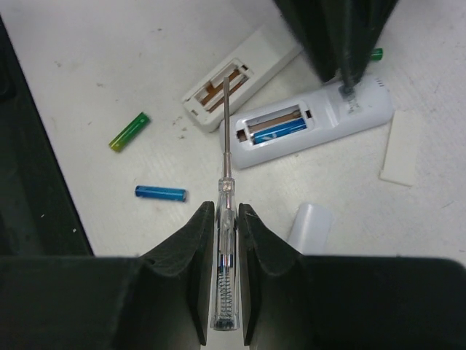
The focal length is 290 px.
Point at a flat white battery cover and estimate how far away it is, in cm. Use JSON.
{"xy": [402, 146], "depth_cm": 23.4}
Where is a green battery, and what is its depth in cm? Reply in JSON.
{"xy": [130, 131], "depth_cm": 25.6}
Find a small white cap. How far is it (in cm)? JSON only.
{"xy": [309, 222], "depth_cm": 23.3}
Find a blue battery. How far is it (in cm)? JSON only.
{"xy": [161, 193], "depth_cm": 24.4}
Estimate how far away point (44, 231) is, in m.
0.25
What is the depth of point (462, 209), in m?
0.22
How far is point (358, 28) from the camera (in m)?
0.18
